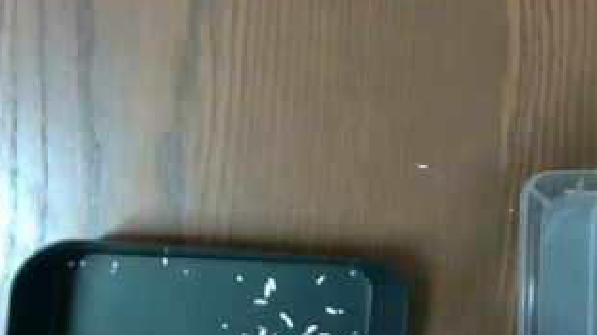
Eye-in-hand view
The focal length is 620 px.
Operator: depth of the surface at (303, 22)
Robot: 0.372 meters
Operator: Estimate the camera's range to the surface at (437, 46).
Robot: 0.382 meters
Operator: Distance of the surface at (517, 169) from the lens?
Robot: 0.386 meters
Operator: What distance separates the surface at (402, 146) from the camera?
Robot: 0.377 meters
